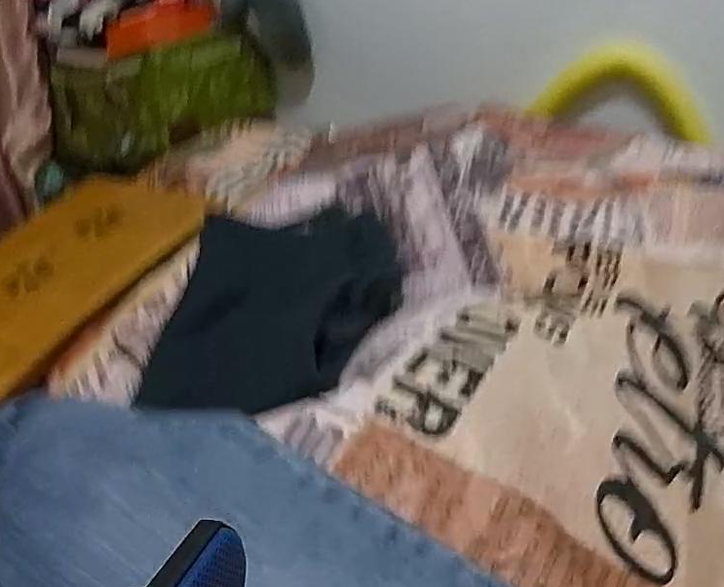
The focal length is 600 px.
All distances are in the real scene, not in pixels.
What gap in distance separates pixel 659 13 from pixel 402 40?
2.162ft

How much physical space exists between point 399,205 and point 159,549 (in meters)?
0.467

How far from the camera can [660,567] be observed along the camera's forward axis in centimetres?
26.7

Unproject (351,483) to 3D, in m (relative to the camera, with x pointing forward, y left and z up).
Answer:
(0.295, 0.007, -0.095)

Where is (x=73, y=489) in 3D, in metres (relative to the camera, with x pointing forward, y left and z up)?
(0.281, 0.157, -0.095)

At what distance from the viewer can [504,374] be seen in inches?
13.42

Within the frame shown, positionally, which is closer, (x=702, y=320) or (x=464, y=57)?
(x=702, y=320)

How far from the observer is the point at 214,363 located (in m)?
0.477

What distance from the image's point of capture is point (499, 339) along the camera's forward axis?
0.367 metres

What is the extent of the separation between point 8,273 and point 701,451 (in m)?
0.847

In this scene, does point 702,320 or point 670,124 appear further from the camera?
point 670,124

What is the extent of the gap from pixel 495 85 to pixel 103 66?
40.84 inches

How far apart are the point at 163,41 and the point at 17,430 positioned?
1.297 meters

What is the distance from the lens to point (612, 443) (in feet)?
1.043

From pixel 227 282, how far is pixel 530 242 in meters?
0.288

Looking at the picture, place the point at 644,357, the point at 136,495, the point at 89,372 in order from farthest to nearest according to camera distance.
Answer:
the point at 89,372 → the point at 644,357 → the point at 136,495

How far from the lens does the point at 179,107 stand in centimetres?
148.0

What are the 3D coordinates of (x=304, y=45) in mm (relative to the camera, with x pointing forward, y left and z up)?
(1620, 189, 706)

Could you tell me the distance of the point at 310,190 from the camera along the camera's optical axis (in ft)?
2.281

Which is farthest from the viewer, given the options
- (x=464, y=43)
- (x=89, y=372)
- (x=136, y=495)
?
(x=464, y=43)

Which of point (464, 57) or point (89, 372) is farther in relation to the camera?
point (464, 57)

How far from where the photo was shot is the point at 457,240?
600 millimetres

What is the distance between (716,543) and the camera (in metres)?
0.277
